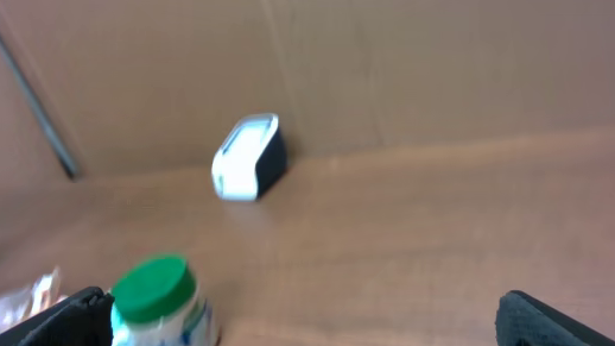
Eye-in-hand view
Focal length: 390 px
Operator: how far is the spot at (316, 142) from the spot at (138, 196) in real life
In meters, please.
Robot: 0.363 m
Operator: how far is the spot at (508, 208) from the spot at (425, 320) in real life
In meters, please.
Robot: 0.176 m
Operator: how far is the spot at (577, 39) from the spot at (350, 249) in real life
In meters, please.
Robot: 0.392 m
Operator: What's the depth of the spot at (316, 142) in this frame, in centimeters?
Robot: 69.3 cm
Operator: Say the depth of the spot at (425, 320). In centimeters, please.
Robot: 31.6 cm
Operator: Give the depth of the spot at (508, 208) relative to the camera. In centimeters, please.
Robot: 41.3 cm
